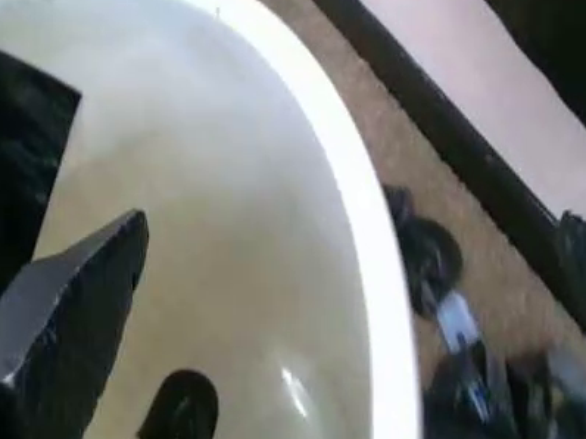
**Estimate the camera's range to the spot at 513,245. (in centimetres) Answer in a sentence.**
I'd estimate 38.4 cm.

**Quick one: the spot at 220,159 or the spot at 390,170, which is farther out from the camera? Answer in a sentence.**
The spot at 390,170 is more distant.

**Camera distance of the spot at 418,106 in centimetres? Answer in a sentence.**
I'd say 42.4 cm.

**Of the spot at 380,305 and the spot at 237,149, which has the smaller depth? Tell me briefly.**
Going with the spot at 380,305.

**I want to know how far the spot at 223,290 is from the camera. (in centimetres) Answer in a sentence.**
It's roughly 28.8 cm from the lens.

